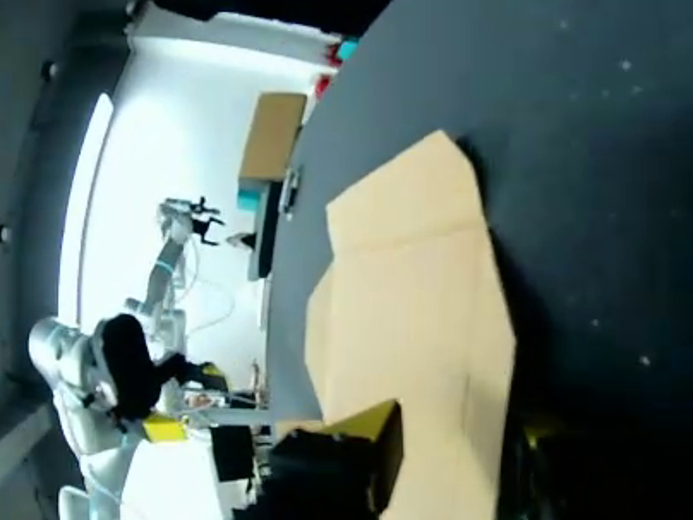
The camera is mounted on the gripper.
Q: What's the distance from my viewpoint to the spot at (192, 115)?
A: 296.3 centimetres
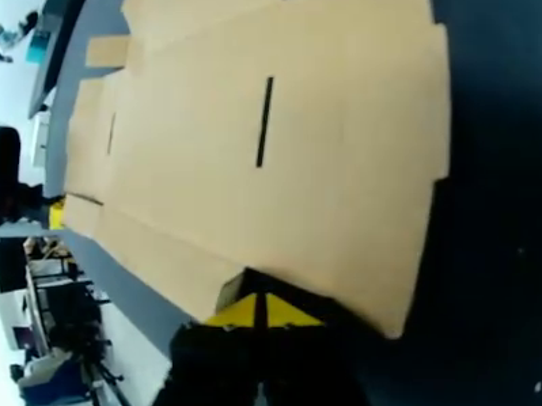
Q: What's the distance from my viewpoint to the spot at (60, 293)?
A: 193.7 centimetres
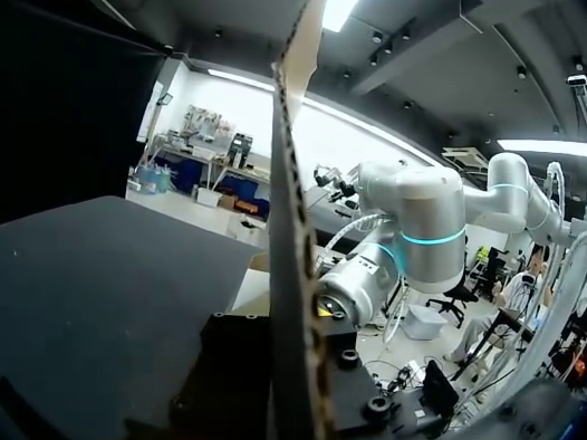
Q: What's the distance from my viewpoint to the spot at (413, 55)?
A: 212.5 centimetres
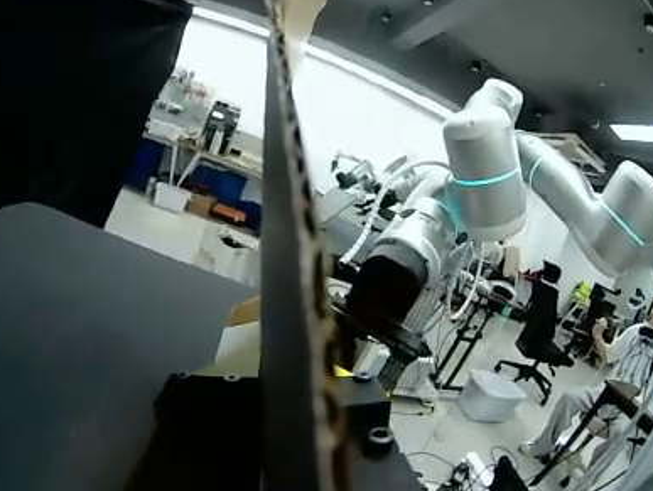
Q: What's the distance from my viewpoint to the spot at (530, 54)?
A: 336.9 centimetres
